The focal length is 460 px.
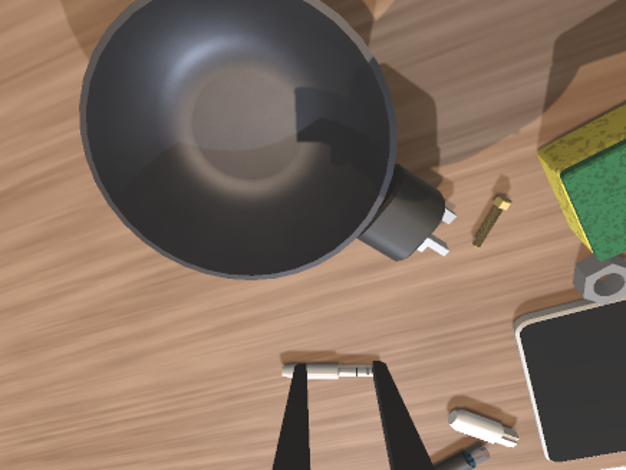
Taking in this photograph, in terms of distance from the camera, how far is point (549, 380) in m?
0.321

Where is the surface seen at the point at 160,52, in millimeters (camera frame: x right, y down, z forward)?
(-70, -82, 207)

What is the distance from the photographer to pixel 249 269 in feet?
0.799

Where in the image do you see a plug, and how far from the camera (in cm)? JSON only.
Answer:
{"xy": [408, 217], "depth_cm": 22.8}

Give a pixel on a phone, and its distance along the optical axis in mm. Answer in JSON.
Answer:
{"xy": [589, 377], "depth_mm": 319}

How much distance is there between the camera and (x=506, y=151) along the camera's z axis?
246mm

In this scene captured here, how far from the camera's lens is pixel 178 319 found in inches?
12.21

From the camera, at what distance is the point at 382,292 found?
0.295 m

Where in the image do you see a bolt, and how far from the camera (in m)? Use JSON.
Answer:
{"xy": [491, 219], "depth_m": 0.260}

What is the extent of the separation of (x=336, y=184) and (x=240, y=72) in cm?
7.2

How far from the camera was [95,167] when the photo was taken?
0.210 m

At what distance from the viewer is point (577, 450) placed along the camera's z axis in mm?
360

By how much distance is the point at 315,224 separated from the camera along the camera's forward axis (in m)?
0.245

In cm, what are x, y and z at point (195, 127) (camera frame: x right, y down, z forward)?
(-6.1, -5.6, 23.6)

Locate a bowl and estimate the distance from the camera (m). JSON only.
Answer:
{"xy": [237, 125], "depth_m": 0.236}

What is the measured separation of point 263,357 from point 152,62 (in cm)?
20.7

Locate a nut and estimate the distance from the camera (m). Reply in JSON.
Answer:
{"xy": [608, 285], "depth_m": 0.282}

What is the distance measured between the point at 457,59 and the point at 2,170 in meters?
0.250
